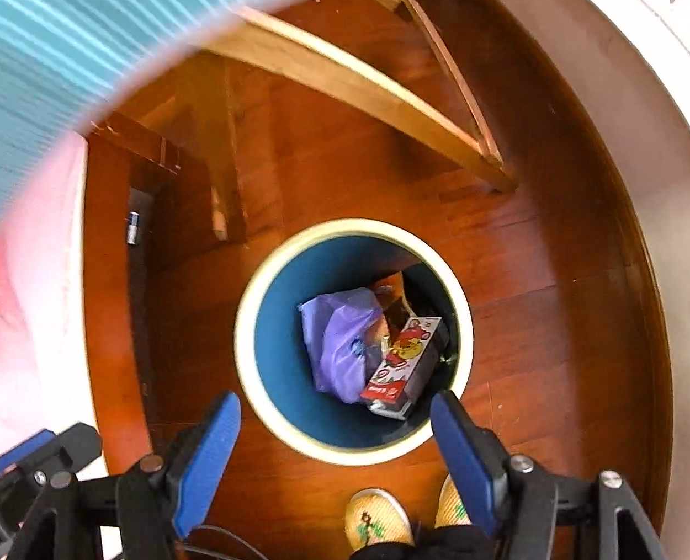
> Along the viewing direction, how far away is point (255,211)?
approximately 25.8 in
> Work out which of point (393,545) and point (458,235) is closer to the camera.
point (393,545)
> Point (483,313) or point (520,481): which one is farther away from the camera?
point (483,313)
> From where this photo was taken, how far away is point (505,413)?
approximately 18.9 in
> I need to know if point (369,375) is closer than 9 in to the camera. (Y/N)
N
